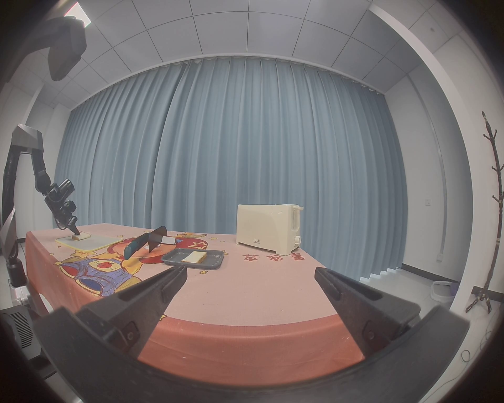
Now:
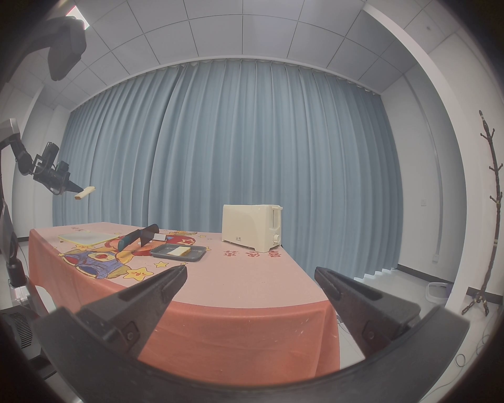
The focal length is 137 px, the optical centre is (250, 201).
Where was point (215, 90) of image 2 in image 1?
[219, 88]
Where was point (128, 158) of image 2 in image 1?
[130, 156]
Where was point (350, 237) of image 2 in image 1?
[357, 237]
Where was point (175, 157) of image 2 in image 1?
[180, 155]
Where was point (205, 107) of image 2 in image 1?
[210, 105]
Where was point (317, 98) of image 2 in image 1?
[323, 97]
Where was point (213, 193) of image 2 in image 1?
[219, 192]
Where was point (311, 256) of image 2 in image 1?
[319, 257]
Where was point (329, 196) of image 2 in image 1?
[337, 195]
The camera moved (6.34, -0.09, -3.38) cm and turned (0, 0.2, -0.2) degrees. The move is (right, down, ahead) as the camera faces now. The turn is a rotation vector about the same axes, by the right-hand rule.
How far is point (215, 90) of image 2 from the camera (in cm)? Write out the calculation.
Same point in image 1: (219, 88)
Lens distortion: too large to triangulate
Depth ≈ 130.5 cm
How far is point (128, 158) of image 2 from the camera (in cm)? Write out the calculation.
Same point in image 1: (130, 156)
Lens distortion: too large to triangulate
Depth ≈ 121.1 cm
